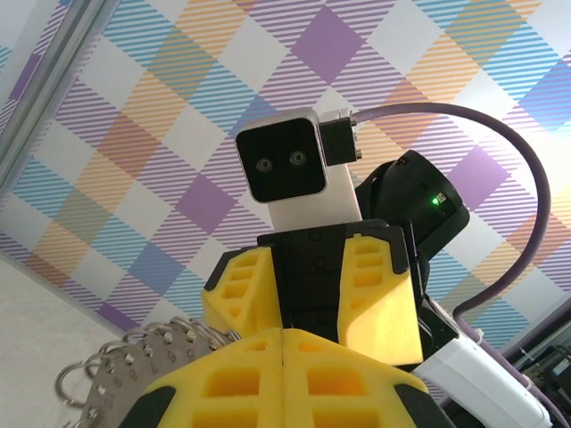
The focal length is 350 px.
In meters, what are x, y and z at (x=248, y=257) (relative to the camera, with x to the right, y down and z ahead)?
(-0.015, 0.020, 0.169)

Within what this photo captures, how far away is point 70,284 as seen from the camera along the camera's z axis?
28.69 inches

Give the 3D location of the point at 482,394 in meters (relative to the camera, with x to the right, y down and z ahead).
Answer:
(0.188, 0.168, 0.323)

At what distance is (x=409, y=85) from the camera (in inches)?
23.04

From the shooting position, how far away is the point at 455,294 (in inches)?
27.47

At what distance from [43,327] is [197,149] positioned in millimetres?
400

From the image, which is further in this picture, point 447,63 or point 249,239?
point 249,239

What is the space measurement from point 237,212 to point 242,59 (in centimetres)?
27.1

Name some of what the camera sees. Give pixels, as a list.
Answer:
- big grey metal keyring (125, 379)

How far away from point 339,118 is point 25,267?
797 mm

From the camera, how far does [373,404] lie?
58 mm

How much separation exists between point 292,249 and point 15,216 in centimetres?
73.0

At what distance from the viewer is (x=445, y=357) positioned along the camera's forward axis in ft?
0.97

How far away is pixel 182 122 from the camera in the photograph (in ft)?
2.05

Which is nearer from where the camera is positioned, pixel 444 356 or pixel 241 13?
pixel 444 356

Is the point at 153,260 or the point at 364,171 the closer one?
the point at 364,171

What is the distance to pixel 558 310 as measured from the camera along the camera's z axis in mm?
693

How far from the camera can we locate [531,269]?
0.67 meters
